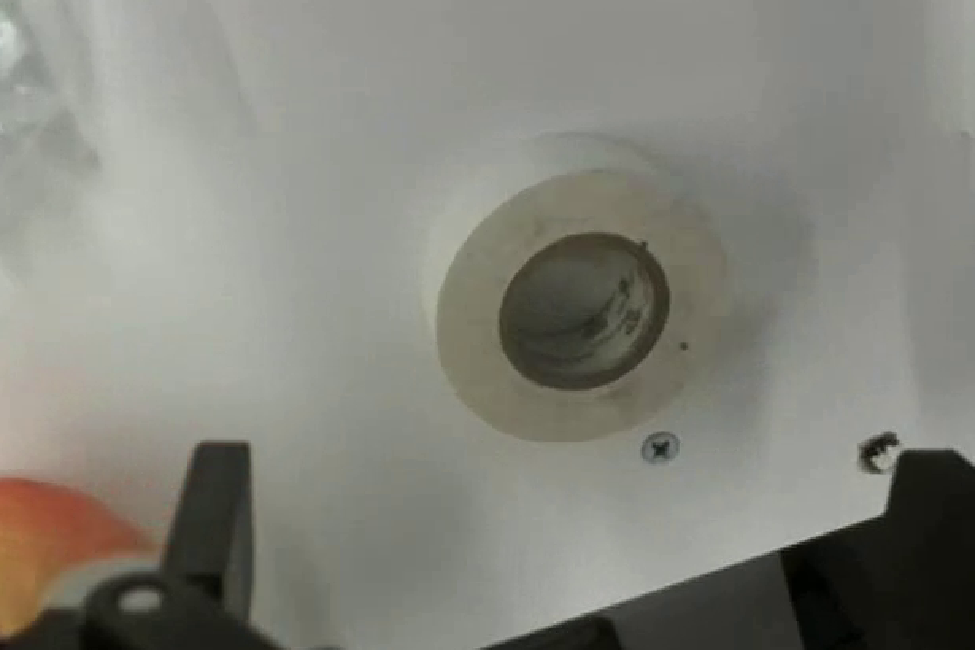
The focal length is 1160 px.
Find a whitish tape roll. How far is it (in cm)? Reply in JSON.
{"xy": [575, 261], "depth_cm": 22.0}
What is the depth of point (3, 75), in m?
0.18
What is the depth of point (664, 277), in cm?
21.3
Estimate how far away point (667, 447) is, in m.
0.25
